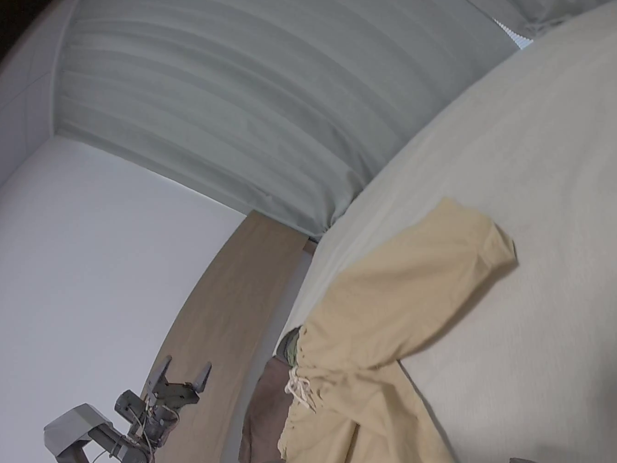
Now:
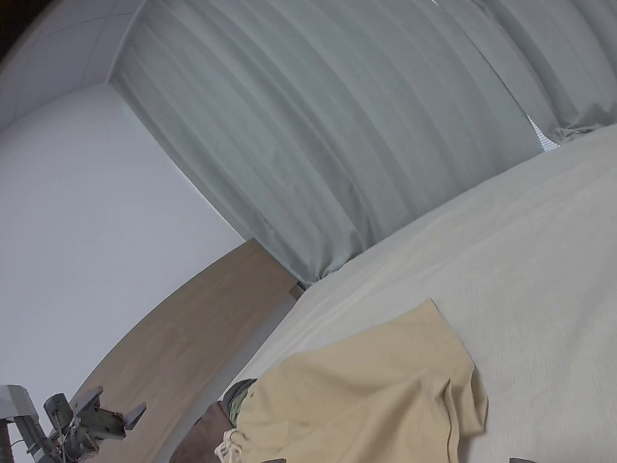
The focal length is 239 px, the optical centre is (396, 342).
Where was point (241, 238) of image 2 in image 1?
[242, 214]
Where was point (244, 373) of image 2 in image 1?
[289, 324]
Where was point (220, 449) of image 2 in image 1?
[290, 386]
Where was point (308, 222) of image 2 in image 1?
[301, 176]
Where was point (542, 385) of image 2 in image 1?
[553, 218]
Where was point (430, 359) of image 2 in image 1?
[460, 229]
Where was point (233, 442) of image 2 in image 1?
[300, 376]
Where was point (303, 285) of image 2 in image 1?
[315, 239]
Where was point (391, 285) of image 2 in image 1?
[404, 201]
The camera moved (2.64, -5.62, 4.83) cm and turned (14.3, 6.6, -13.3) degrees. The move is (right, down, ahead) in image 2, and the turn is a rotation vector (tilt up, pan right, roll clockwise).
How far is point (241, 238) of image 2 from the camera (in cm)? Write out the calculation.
In image 1: (242, 214)
Lens distortion: too large to triangulate
Estimated depth ≈ 123.9 cm
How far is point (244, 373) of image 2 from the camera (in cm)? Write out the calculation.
In image 1: (289, 324)
Lens distortion: too large to triangulate
Estimated depth ≈ 81.1 cm
